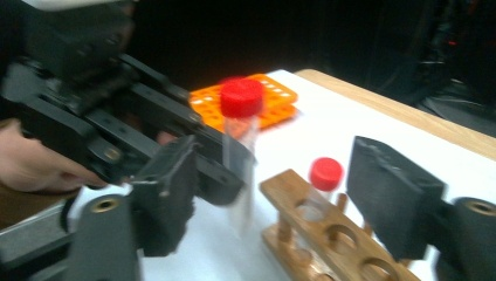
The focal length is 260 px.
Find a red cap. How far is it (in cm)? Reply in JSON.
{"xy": [325, 172], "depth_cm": 15.8}
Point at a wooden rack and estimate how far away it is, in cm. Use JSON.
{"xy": [343, 255], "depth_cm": 16.0}
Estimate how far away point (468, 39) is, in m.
1.634
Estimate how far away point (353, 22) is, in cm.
138.9
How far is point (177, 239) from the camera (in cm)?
7.4
